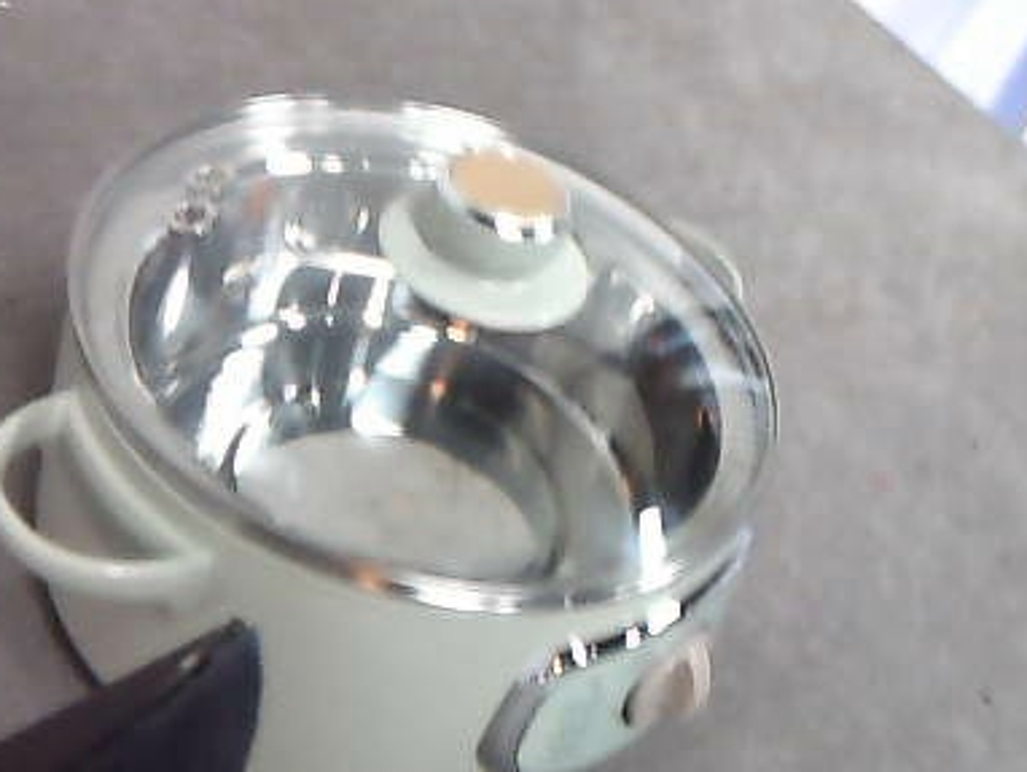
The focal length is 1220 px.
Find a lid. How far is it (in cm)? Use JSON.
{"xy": [409, 407], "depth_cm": 53.9}
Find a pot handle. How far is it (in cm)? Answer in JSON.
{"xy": [170, 579], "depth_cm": 33.3}
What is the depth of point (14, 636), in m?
0.426
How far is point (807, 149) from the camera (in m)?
0.916
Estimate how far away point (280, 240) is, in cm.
47.1
